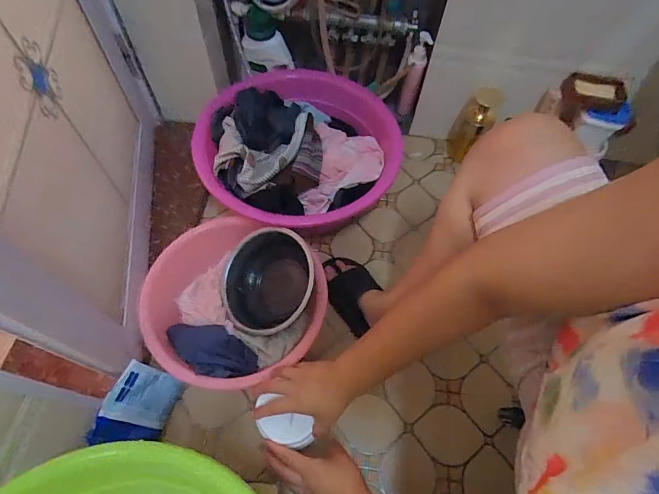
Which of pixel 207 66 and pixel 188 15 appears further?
pixel 207 66

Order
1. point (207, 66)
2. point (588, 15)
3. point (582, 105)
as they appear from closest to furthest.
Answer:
point (588, 15) → point (582, 105) → point (207, 66)

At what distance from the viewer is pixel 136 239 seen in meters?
0.809

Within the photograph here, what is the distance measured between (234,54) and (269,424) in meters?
0.840

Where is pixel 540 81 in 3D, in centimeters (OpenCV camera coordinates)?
(48.5, -38.0, 86.6)

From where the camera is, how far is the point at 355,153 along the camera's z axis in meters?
0.836

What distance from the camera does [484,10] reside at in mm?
759

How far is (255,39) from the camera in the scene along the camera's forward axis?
886mm

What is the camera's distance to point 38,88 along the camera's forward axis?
0.523 metres

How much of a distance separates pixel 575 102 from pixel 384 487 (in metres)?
0.873

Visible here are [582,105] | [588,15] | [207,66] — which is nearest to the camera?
[588,15]

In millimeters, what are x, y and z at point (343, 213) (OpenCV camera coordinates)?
(28, -66, 746)

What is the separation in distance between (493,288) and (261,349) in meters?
0.456

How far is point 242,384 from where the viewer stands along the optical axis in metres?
0.622

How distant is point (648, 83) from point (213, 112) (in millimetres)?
938

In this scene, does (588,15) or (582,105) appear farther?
(582,105)

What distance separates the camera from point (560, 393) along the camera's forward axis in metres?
0.317

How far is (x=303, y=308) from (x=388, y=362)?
0.276m

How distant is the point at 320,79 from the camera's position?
0.902 m

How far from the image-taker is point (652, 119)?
0.849m

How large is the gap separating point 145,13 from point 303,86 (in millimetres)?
362

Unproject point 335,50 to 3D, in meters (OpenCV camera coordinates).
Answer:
(0.014, -0.477, 0.913)
